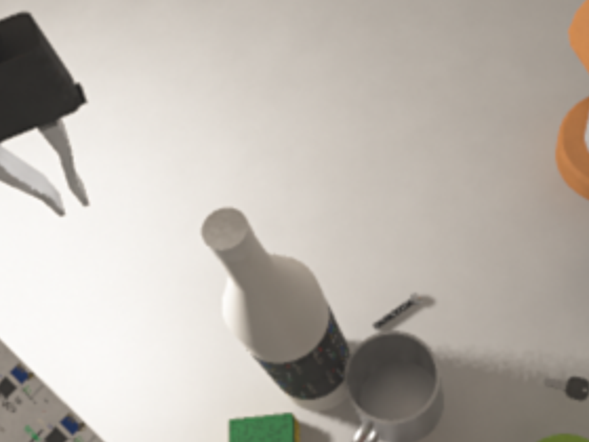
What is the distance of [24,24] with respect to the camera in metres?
0.440

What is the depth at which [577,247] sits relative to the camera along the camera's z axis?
722mm

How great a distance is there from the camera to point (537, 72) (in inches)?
32.81

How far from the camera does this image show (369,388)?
0.697m

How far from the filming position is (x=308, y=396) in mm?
657

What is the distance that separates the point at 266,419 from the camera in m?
0.680
